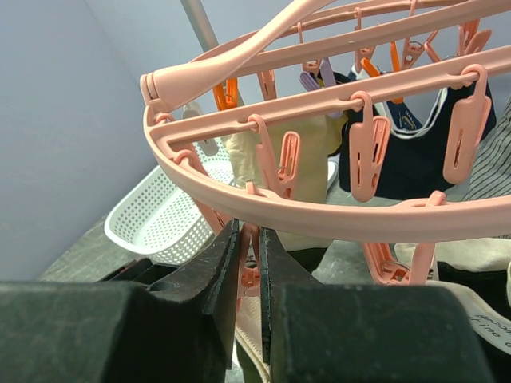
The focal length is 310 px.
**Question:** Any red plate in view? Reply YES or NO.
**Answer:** NO

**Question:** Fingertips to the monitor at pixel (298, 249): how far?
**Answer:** Not in the image

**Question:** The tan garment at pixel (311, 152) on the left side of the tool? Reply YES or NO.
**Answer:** NO

